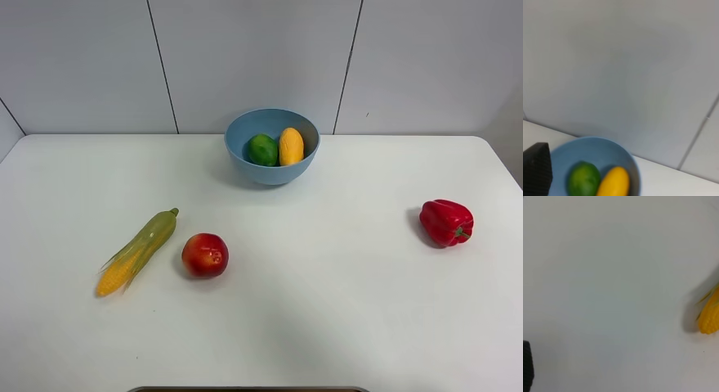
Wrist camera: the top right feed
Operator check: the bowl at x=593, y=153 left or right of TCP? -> left
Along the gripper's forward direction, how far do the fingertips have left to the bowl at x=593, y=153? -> 330 millimeters
